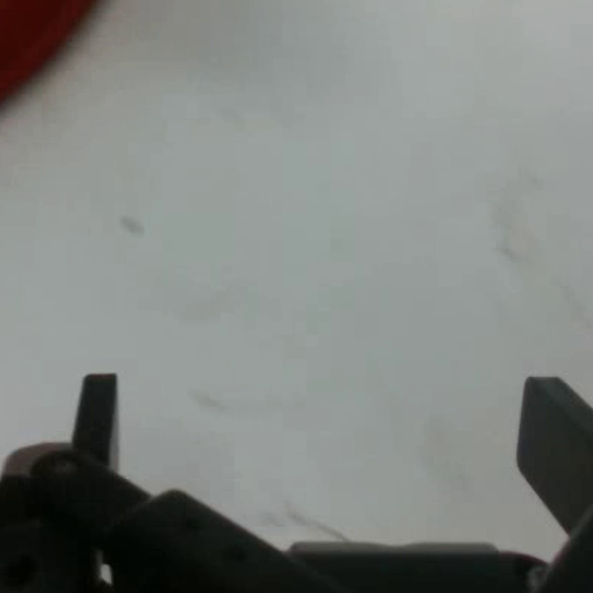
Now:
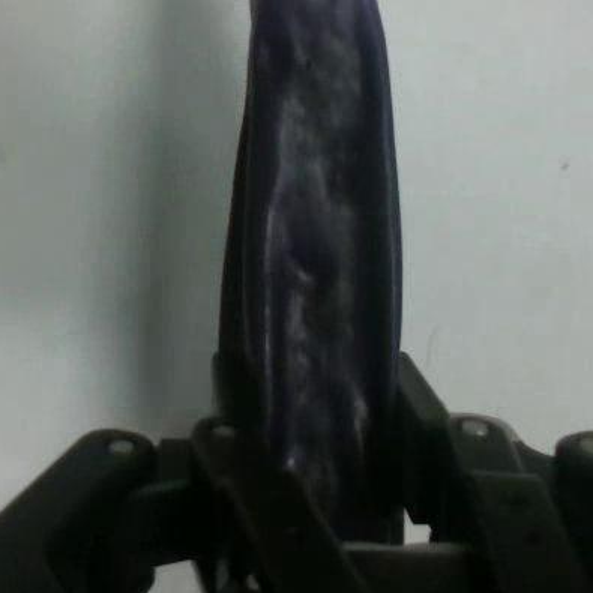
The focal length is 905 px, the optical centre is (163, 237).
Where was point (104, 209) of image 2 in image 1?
[393, 139]
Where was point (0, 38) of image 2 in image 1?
out of view
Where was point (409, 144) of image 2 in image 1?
out of view
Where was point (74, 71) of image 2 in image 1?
[387, 26]
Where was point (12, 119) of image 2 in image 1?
[334, 58]
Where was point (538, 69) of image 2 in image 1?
out of view
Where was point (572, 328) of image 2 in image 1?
out of view
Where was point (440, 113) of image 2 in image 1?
out of view
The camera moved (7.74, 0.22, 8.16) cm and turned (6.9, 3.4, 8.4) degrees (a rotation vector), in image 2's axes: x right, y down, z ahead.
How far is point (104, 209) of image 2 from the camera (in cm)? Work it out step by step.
In image 1: (393, 139)
Lens distortion: small
With the camera's turn undone = (393, 139) rotated by (-6.9, -3.4, -8.4) degrees = (327, 221)
Parallax in x = 327 - 104 = 223 px
Pixels from centre = 327 - 163 = 164 px
Depth = (focal length * move right - pixels from centre * move ahead) / parallax = (905 * 7.74 - 164 * 8.16) / 223 = (7004.7 - 1338.24) / 223 = 5666.46 / 223 = 25.4 cm
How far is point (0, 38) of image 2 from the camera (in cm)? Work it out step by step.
In image 1: out of view, so can't triangulate
Depth: about 25.9 cm
